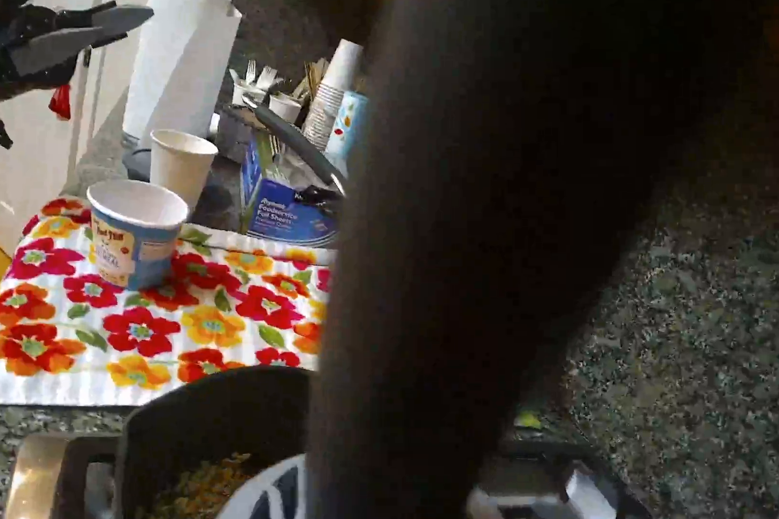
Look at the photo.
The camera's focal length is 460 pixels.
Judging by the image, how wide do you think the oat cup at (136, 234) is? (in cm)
Approx. 8.7cm.

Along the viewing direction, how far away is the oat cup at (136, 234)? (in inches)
Approx. 16.3in.

